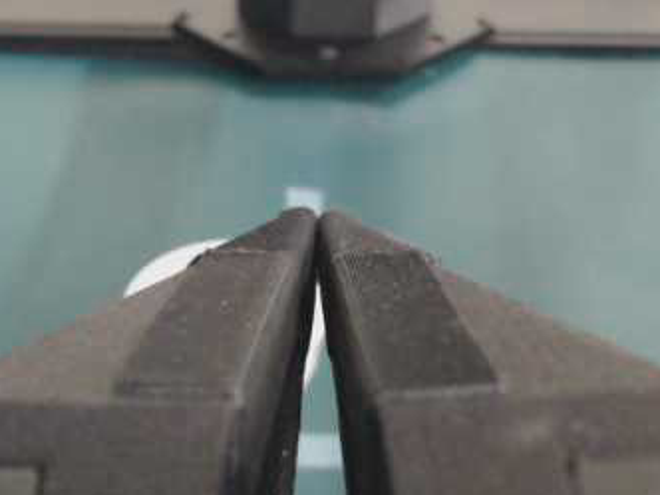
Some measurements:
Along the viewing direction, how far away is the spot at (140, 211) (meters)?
0.626 meters

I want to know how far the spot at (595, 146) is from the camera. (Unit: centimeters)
68.2 centimeters

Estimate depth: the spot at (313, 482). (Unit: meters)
0.486 meters

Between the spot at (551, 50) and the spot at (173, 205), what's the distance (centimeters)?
27.3 centimeters

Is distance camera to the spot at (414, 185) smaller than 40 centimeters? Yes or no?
no

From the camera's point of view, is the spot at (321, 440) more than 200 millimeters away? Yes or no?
yes

